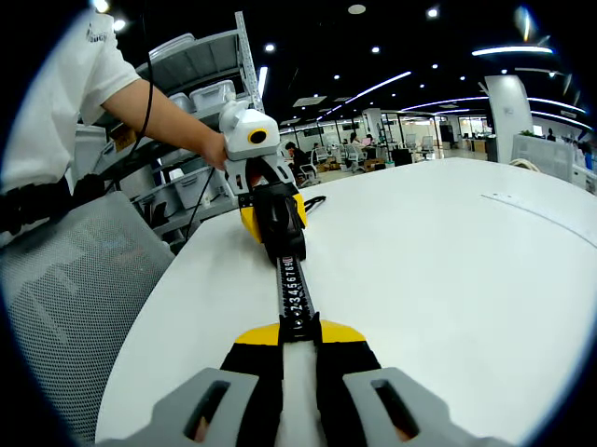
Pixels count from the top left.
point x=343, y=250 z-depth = 22 centimeters
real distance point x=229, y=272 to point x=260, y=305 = 9 centimeters
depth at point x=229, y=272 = 23 centimeters
